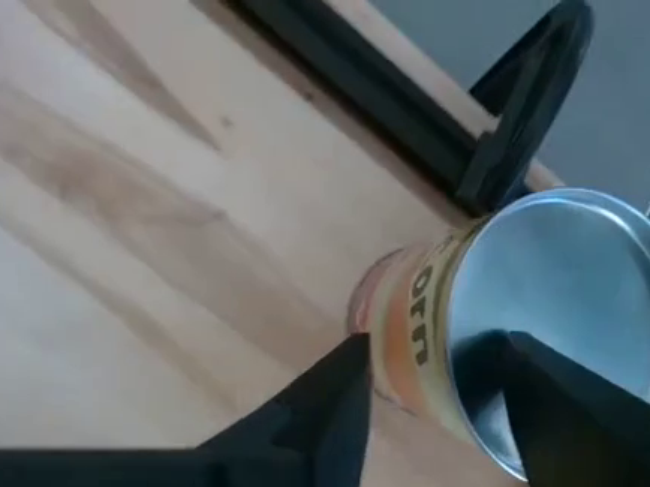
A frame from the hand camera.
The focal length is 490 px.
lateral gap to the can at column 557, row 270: 3 cm right
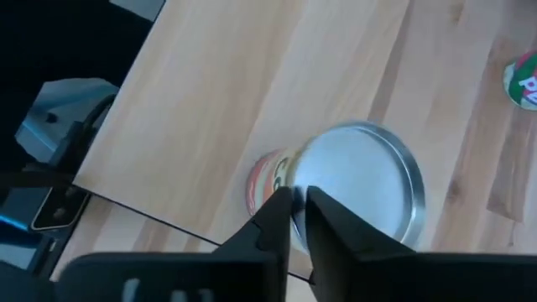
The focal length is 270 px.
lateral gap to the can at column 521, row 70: 24 cm right
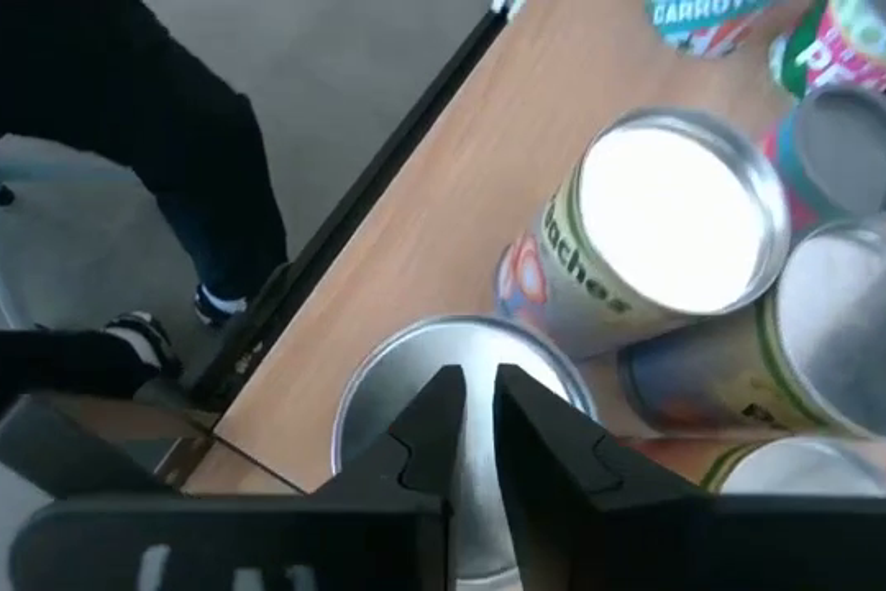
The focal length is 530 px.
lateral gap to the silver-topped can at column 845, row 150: 17 cm right
